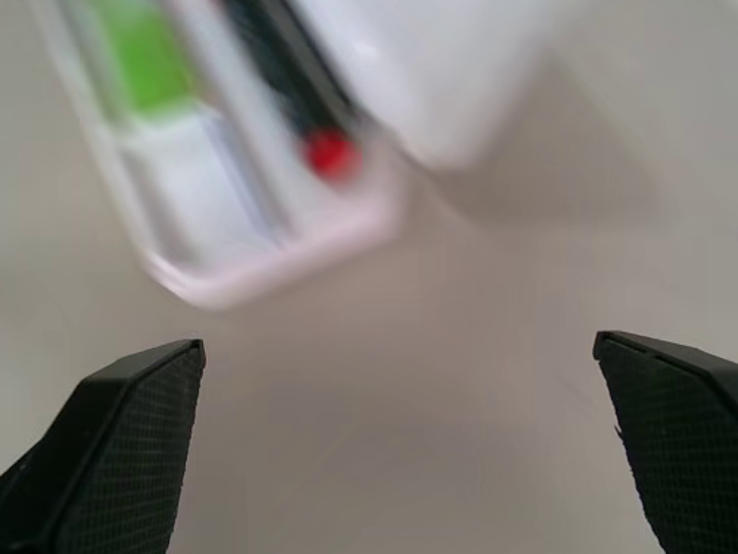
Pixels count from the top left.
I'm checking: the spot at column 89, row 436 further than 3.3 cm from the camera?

Yes.

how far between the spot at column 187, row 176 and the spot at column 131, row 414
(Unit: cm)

Around 15.3 cm, point to point.

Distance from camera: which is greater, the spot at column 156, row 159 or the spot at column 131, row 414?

Farther: the spot at column 156, row 159

